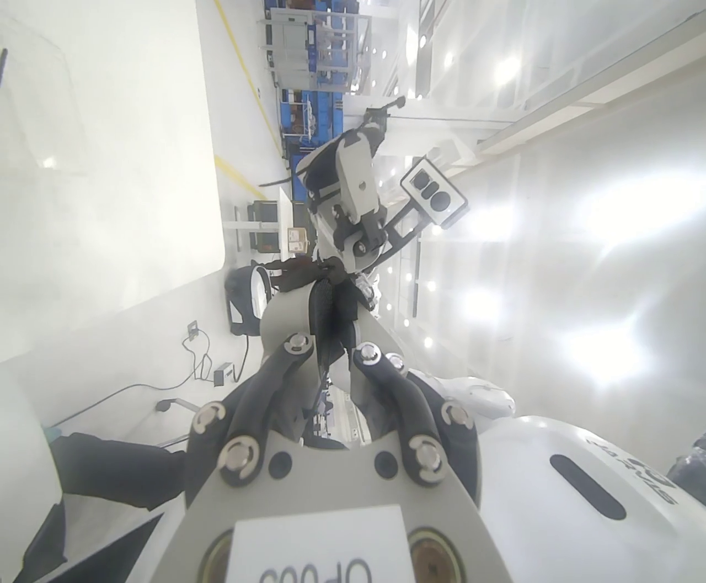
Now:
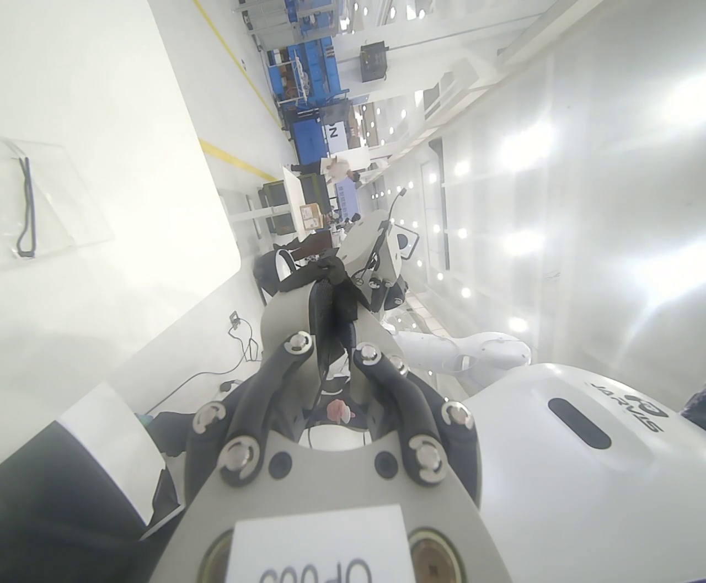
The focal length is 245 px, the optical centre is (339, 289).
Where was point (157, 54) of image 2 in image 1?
[191, 35]
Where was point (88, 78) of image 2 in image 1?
[114, 17]
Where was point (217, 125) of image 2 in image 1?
[220, 135]
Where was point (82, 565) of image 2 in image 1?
out of view
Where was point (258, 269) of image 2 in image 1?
[231, 282]
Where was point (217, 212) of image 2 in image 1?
[212, 202]
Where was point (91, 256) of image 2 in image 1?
[54, 196]
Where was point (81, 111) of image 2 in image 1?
[95, 43]
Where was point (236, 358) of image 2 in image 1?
[184, 374]
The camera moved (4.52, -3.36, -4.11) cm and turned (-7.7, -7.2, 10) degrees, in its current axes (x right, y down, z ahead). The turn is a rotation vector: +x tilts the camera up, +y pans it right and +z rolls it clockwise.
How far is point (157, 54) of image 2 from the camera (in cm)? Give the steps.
Same point in image 1: (191, 35)
Lens distortion: small
With the camera's turn undone = (191, 35) rotated by (7.7, 7.2, -10) degrees = (165, 13)
Shift in y = 13 - 54 = -41 px
Pixels from centre = 13 - 289 = -276 px
Depth = (focal length × move down - pixels from centre × move ahead) / shift = (245 × (-3.36) - (-276) × (-4.11)) / (-41) = (-823.2 - 1134.36) / (-41) = -1957.56 / (-41) = 47.7 cm
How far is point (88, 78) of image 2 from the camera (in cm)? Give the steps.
Same point in image 1: (114, 17)
Lens distortion: small
With the camera's turn undone = (114, 17) rotated by (7.7, 7.2, -10) degrees = (91, 18)
Shift in y = 18 - 78 = -60 px
Pixels from centre = 18 - 289 = -271 px
Depth = (focal length × move down - pixels from centre × move ahead) / shift = (245 × (-3.36) - (-271) × (-4.11)) / (-60) = (-823.2 - 1113.81) / (-60) = -1937.01 / (-60) = 32.3 cm
